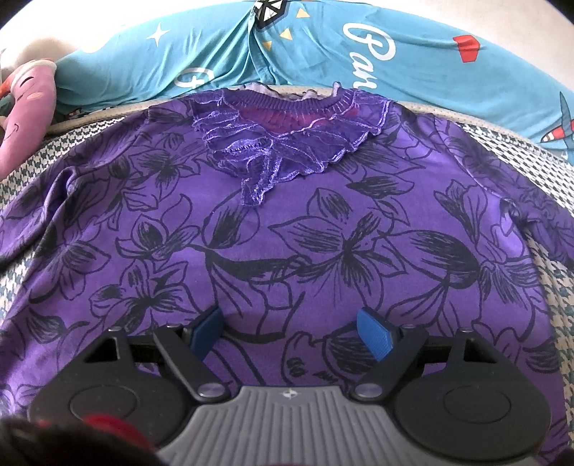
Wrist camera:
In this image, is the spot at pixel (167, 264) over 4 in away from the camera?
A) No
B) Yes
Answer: B
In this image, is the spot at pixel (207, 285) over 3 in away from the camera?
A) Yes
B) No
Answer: A
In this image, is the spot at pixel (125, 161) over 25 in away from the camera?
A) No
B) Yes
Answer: A
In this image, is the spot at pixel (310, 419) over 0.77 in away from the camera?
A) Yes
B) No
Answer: A
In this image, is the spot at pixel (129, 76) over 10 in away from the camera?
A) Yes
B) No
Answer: A
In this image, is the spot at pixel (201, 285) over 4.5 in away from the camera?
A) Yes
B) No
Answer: A
